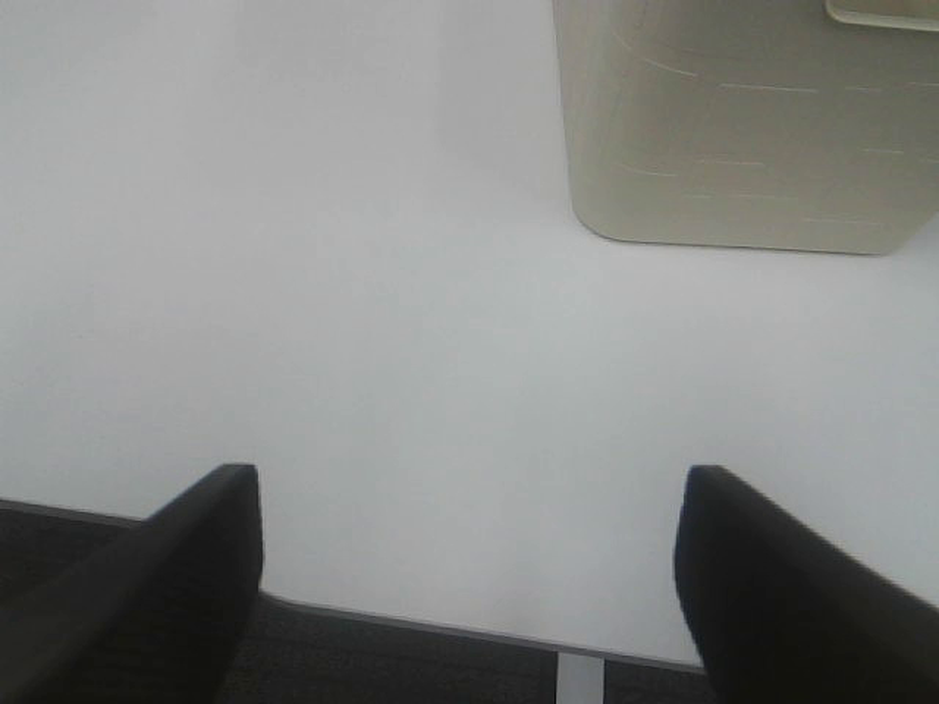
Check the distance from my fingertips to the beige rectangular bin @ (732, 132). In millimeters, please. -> 314 millimeters.
